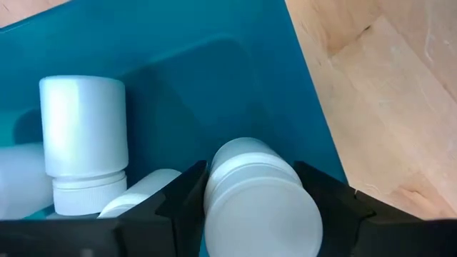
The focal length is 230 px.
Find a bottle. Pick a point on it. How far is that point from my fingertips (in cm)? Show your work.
Where the fingertips would meet: pixel (251, 171), depth ~ 11.0 cm
Bottle: pixel (83, 99), depth ~ 11.1 cm
Forward = object depth - fingertip depth = 11.1 - 11.0 = 0.1 cm
Right of the fingertips ~ -8.1 cm
Down from the fingertips ~ -3.4 cm
Straight-line distance = sqrt(forward**2 + right**2 + down**2) = sqrt(0.1**2 + (-8.1)**2 + (-3.4)**2) = 8.8 cm
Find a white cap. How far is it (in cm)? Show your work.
Pixel: (83, 195)
Edges: (88, 178), (92, 213)
Apparent span = sqrt((92 - 88)**2 + (213 - 178)**2) = 35 px
Actual span ~ 1.8 cm
Depth = focal length * actual span / apparent span = 230 * 1.8 / 35 = 11.8 cm
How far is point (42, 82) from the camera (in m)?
0.112
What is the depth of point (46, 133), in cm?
11.1
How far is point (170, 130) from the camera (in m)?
0.151
